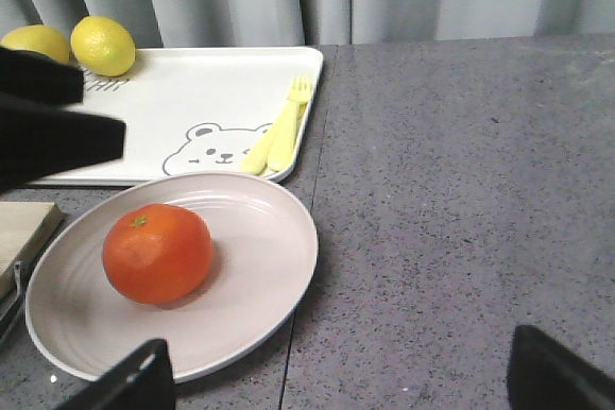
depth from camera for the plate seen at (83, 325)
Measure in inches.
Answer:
approximately 14.4 inches
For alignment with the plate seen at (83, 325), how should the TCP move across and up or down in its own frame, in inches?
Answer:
7.1 inches to the left, 4.8 inches down
